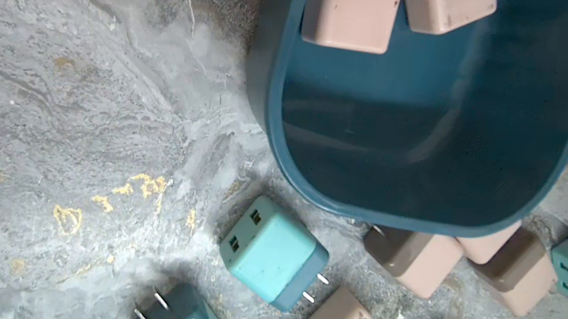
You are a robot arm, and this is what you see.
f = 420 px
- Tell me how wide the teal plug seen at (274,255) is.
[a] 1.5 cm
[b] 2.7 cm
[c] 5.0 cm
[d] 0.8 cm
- [c]
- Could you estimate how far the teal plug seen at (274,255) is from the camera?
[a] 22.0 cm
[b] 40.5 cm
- [a]
